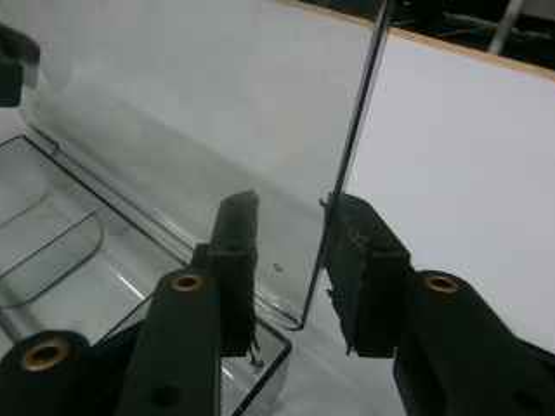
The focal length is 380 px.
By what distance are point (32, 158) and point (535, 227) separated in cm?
28.4

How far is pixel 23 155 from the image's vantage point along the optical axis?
0.643 feet

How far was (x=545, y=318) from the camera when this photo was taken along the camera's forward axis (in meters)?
0.18

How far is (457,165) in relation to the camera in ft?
0.84

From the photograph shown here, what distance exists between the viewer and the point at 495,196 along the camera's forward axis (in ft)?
0.78

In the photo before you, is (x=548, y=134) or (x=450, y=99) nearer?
(x=548, y=134)

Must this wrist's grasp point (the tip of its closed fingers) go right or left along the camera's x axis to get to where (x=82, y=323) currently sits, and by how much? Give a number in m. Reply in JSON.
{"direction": "left", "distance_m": 0.093}

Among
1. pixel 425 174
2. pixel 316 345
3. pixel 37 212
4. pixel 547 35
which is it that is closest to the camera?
pixel 316 345

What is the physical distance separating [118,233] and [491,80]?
324 millimetres

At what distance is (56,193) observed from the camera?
225mm

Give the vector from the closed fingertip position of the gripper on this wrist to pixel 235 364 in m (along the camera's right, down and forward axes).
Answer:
(-0.020, 0.061, 0.048)

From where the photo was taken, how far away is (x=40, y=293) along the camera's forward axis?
0.18 metres

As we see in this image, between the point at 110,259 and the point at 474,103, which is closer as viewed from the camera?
the point at 110,259

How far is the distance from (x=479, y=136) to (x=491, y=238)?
0.316 ft

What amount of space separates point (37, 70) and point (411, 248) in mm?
210

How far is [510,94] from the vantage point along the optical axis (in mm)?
316

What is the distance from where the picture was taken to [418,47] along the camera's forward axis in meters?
0.37

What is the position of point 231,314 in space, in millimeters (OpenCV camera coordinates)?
(-9, 20, 70)

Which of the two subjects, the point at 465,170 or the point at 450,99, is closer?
the point at 465,170

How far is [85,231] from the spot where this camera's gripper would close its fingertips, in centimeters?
12.1

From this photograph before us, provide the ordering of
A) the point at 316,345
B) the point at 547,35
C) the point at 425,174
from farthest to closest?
1. the point at 547,35
2. the point at 425,174
3. the point at 316,345

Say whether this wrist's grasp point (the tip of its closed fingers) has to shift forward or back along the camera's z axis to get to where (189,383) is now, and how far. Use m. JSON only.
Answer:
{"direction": "back", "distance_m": 0.066}

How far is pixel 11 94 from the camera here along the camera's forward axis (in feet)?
0.52

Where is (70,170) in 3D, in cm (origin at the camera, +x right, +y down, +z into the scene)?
(-10.0, -1.8, 17.5)

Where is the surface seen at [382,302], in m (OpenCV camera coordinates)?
(0.020, 0.018, 0.075)

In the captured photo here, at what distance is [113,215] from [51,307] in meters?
0.06

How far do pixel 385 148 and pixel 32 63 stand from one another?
0.21m
